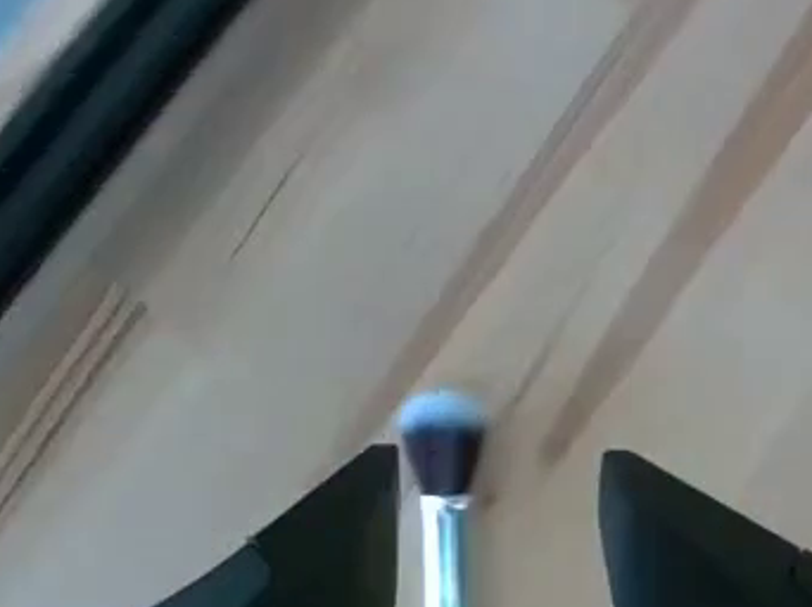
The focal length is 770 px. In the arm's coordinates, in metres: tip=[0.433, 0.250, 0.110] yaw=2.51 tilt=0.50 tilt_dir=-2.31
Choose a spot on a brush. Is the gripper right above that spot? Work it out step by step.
Brush: at (440, 544)
Where the gripper would land: (469, 481)
Error right in the image ≈ -0.007 m
Error up in the image ≈ -0.015 m
Image right, in the arm's axes = (cos(yaw), sin(yaw)) = (cos(2.51), sin(2.51)) = (-0.807, 0.590)
Image up, in the arm's axes = (-sin(yaw), cos(yaw)) = (-0.590, -0.807)
Move = error right * image right + error up * image up = -0.007 * (-0.807, 0.590) + (-0.015) * (-0.590, -0.807) = (0.014, 0.008) m
Target = tip + move = (0.433, 0.250) + (0.014, 0.008) = (0.447, 0.258) m
Distance to move = sqrt(0.014^2 + 0.008^2) = 0.016 m
Lined up (within 0.02 m)? 0.016 < 0.02, so yes
